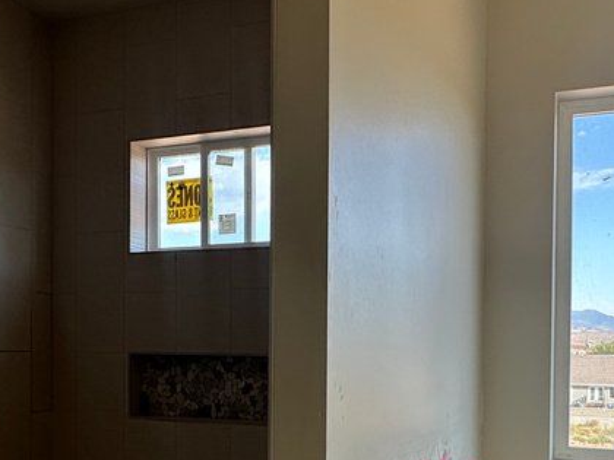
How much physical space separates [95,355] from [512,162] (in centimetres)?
203

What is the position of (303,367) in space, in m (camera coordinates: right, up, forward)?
(0.00, -0.26, 1.26)

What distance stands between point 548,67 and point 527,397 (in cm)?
116

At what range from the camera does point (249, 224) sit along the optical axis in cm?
309

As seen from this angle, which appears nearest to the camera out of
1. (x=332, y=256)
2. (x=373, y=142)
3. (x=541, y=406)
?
(x=332, y=256)

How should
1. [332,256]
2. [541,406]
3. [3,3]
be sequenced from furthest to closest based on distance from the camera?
[3,3] > [541,406] > [332,256]

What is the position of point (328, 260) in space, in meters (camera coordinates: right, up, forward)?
(0.04, -0.06, 1.29)

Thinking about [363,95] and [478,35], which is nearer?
[363,95]

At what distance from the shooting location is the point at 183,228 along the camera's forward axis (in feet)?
10.7

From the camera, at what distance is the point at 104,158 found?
3.36m

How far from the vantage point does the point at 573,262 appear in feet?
7.90

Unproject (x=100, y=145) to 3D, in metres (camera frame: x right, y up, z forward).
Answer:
(-0.92, 0.35, 3.38)

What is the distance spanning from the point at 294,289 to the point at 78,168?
7.81 ft

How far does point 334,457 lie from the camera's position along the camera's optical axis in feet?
4.08

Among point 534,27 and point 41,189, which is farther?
point 41,189

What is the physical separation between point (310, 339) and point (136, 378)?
213 cm

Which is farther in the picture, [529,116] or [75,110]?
[75,110]

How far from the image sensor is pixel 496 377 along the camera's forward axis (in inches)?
93.6

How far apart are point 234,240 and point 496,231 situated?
1186 millimetres

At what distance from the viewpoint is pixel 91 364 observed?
324 cm

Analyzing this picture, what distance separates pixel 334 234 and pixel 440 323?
756mm

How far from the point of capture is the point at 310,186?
1.33 m

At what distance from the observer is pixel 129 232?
3.24m
